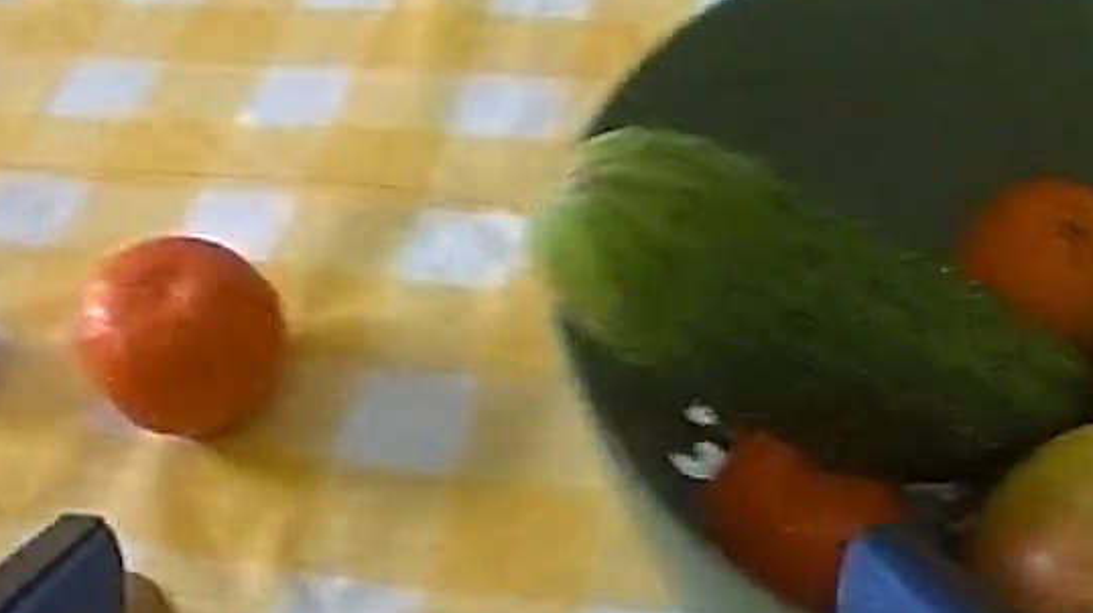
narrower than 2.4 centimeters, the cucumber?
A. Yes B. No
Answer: B
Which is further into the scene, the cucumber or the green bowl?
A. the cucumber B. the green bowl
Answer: B
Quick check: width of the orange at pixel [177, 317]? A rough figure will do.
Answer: 5 centimeters
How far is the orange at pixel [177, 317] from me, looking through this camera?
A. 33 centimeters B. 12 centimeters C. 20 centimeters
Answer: A
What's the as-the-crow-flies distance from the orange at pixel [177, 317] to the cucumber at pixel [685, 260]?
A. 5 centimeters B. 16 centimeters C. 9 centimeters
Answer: B
